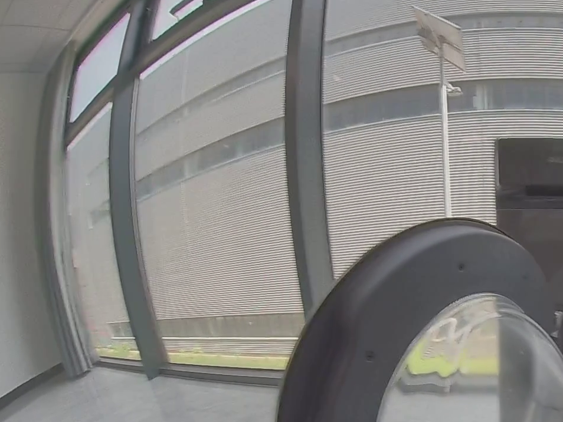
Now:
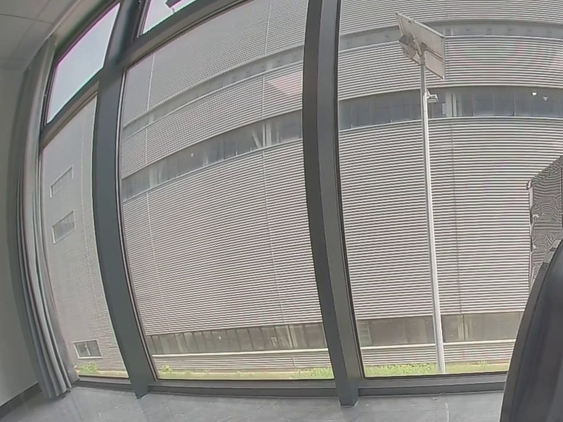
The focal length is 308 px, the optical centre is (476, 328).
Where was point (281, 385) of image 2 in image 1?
[276, 373]
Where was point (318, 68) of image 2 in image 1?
[300, 69]
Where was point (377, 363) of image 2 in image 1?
hidden
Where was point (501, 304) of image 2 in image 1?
hidden
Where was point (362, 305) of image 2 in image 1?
hidden
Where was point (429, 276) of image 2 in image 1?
hidden
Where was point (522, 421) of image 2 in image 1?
out of view
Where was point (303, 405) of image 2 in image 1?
hidden
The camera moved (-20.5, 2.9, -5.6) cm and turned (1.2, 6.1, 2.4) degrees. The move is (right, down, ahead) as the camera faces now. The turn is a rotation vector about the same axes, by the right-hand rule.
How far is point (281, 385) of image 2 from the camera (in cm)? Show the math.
Same point in image 1: (276, 373)
Lens distortion: too large to triangulate
Depth by eye ~ 134.8 cm
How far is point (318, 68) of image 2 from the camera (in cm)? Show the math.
Same point in image 1: (300, 69)
Lens distortion: too large to triangulate
Depth by eye ~ 85.0 cm
